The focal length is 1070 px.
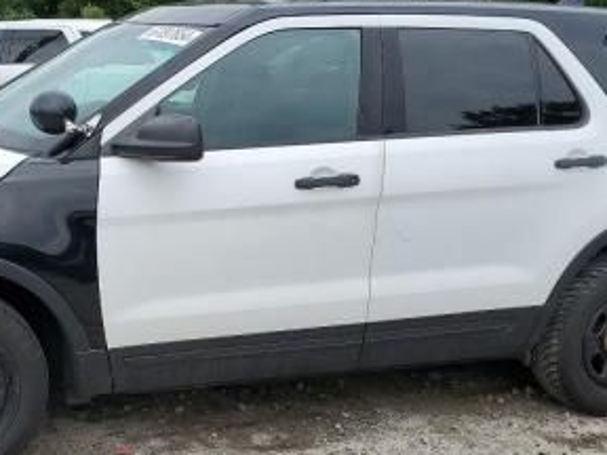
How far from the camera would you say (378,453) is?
439 cm

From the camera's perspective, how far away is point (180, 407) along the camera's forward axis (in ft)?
15.5

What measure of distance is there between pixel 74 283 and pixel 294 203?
892 mm

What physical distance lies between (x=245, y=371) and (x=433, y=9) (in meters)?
1.72

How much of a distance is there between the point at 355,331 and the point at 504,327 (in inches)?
28.5

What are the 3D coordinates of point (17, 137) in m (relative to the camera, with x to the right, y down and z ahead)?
(-1.11, -0.35, 4.09)

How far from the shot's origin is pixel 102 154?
387cm

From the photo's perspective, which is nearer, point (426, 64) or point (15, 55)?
point (426, 64)

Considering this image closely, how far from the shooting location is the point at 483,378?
5422 millimetres

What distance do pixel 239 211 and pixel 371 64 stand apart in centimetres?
86

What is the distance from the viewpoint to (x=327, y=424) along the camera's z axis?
15.3ft

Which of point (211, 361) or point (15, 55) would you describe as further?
point (15, 55)

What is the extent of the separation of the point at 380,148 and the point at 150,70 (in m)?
0.95

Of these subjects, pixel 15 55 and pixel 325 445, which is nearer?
pixel 325 445

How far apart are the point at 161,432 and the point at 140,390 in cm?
43

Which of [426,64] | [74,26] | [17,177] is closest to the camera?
[17,177]

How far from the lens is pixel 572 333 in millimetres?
4810

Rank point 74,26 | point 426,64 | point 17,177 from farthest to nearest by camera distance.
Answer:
point 74,26 > point 426,64 > point 17,177

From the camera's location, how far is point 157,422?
4537 mm

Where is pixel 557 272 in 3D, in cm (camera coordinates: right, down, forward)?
(108, 20, 473)

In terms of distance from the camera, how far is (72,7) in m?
43.0

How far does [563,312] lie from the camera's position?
4806 millimetres

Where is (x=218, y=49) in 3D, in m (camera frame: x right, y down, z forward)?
(-0.33, -0.67, 4.08)
